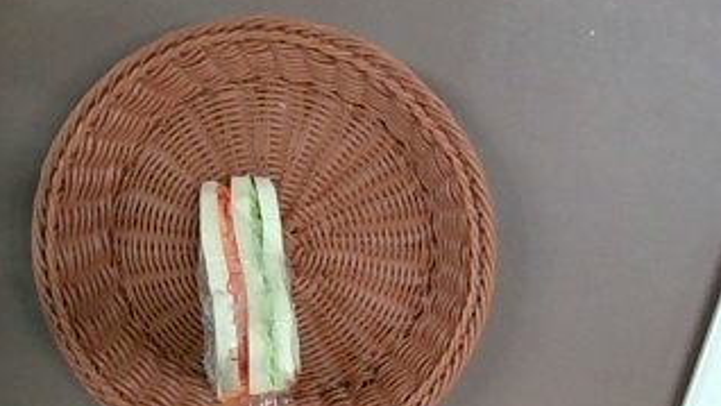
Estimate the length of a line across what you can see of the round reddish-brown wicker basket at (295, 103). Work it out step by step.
Actual size ≈ 29.0 cm
Opposite edges: (35, 244), (495, 244)
Apparent size = 495 − 35 = 460 px
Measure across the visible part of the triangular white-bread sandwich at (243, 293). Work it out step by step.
Actual size ≈ 5.1 cm
Opposite edges: (204, 296), (290, 290)
Apparent size = √((290 − 204)² + (296 − 290)²) = 86 px
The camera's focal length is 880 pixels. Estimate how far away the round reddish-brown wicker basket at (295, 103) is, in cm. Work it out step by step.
Depth = focal length × actual size ÷ apparent size = 880 × 29.0 ÷ 460 = 55.5 cm
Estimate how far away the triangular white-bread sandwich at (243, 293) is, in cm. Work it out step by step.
Depth = focal length × actual size ÷ apparent size = 880 × 5.1 ÷ 86 = 52.2 cm
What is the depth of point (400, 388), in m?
0.587
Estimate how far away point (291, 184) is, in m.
0.586
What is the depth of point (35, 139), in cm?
59.4
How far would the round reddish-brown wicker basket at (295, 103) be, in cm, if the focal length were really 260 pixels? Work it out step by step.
Depth = focal length × actual size ÷ apparent size = 260 × 29.0 ÷ 460 = 16.4 cm
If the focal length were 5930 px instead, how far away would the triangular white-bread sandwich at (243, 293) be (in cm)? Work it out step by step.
Depth = focal length × actual size ÷ apparent size = 5930 × 5.1 ÷ 86 = 351.7 cm
